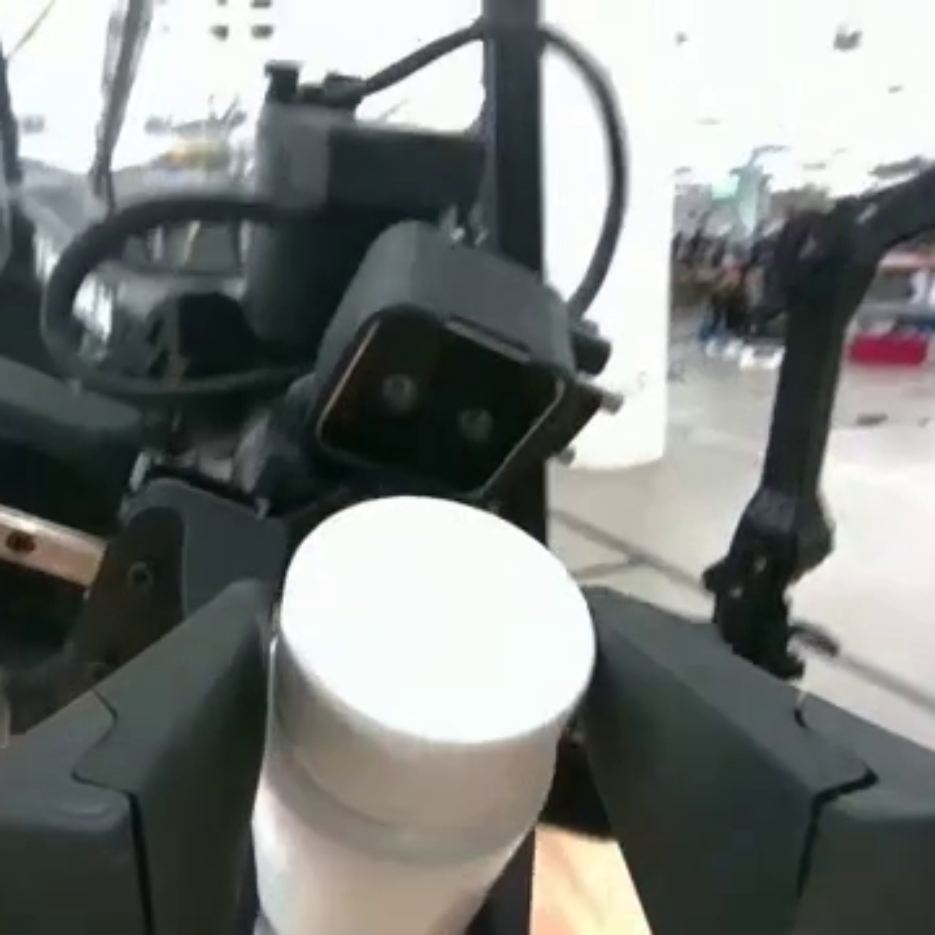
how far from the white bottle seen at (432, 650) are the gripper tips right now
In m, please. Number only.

0.022

